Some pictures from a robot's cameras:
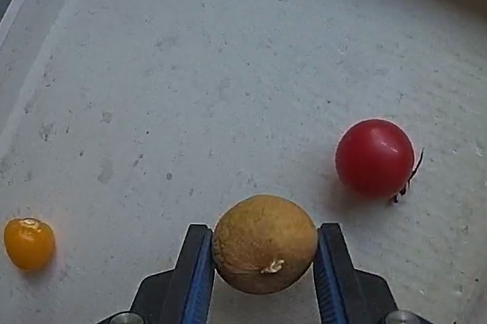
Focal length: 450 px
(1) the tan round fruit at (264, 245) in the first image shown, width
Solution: 2.6cm
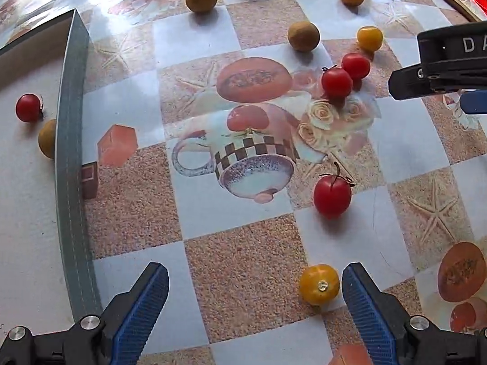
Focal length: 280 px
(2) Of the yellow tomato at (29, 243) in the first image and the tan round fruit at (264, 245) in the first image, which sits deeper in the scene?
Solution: the yellow tomato
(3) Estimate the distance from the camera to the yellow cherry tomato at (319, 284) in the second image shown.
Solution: 13.1cm
